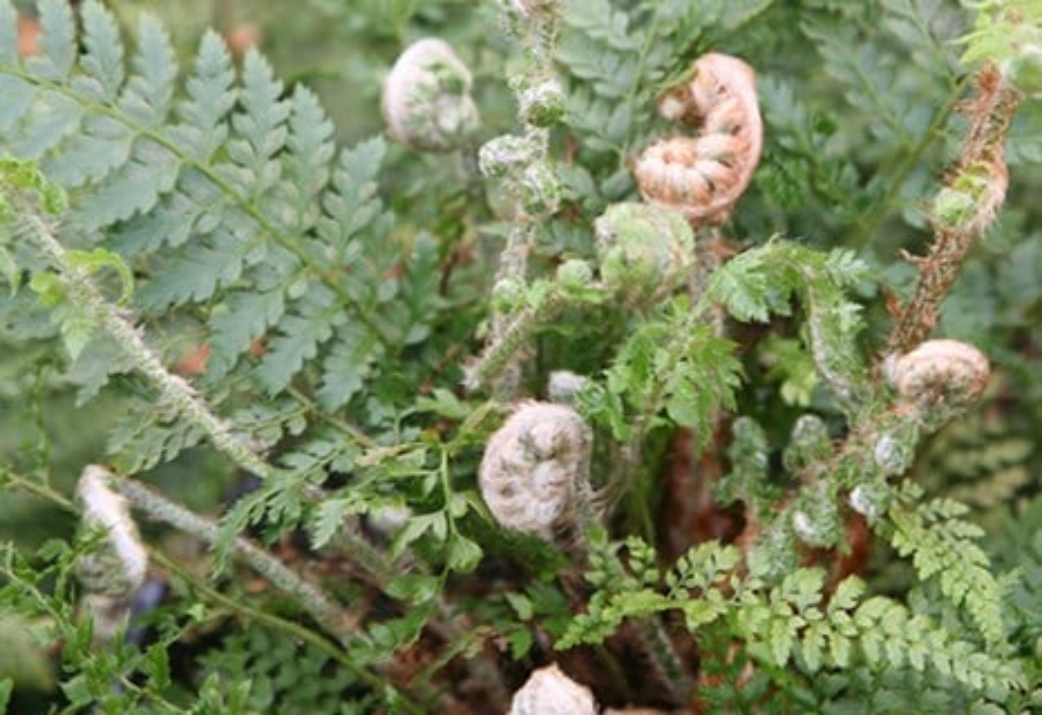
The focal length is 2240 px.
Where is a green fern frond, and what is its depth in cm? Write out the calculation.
Pixel: (949, 557)
Endpoints: (902, 490), (1005, 640)
Size in pixels = sqrt((1005 - 902)**2 + (640 - 490)**2) = 182 px
True size ~ 4.8 cm
Depth = focal length * true size / size in pixels = 2240 * 4.8 / 182 = 59.1 cm
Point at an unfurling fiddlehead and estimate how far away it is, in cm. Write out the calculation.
Pixel: (714, 144)
Endpoints: (683, 213), (734, 59)
Size in pixels = sqrt((734 - 683)**2 + (213 - 59)**2) = 162 px
True size ~ 4.4 cm
Depth = focal length * true size / size in pixels = 2240 * 4.4 / 162 = 60.8 cm
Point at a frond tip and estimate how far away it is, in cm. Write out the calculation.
Pixel: (537, 470)
Endpoints: (526, 532), (551, 405)
Size in pixels = sqrt((551 - 526)**2 + (532 - 405)**2) = 129 px
True size ~ 3.4 cm
Depth = focal length * true size / size in pixels = 2240 * 3.4 / 129 = 59.0 cm
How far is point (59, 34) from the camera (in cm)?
64.0
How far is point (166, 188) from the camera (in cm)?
63.9
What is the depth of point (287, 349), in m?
0.65
